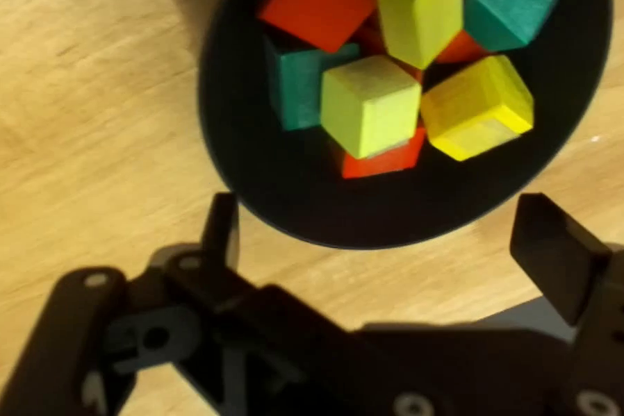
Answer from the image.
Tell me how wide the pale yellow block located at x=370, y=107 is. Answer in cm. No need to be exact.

I'd put it at 5 centimetres.

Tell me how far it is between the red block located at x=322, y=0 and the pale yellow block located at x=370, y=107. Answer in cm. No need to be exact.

It comes to 5 centimetres.

